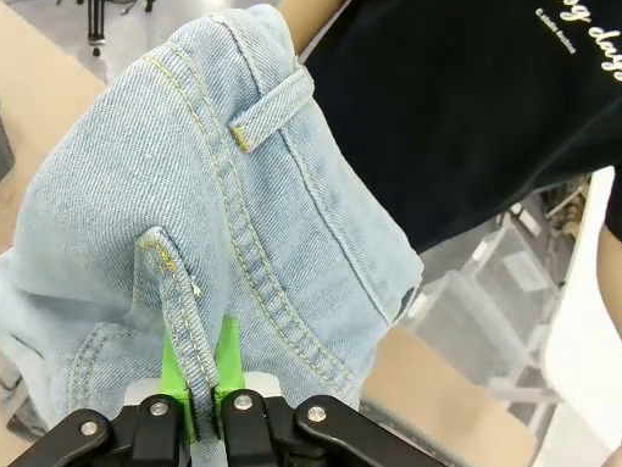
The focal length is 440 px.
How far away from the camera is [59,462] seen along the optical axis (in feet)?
0.243

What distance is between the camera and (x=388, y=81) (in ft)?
1.391

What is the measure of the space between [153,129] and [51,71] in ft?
1.648

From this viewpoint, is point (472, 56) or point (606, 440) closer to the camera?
point (472, 56)

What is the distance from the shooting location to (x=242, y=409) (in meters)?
0.100

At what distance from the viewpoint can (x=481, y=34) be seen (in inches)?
13.08

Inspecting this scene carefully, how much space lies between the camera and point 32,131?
0.456 metres

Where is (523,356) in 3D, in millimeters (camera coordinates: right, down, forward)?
(870, 494, 1611)

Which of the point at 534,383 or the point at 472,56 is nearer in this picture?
the point at 472,56

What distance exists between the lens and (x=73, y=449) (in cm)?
7.9

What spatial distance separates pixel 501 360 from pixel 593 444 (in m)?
0.533

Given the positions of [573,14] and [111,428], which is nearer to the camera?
[111,428]

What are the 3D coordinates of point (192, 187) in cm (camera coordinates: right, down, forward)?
(-3.4, -1.3, 12.2)

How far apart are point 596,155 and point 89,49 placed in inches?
63.65

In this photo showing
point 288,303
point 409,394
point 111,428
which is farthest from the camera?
point 409,394

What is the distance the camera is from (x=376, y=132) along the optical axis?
0.473m

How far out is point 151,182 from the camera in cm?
11.7

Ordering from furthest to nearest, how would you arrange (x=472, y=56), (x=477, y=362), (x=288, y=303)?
(x=477, y=362) > (x=472, y=56) > (x=288, y=303)

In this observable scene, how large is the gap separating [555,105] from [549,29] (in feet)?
0.218

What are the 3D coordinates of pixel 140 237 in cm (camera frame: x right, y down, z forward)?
(-4.8, 0.1, 11.8)

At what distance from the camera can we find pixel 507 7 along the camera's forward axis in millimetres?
304

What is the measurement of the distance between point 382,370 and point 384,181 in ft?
0.772

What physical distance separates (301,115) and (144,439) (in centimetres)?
10.8
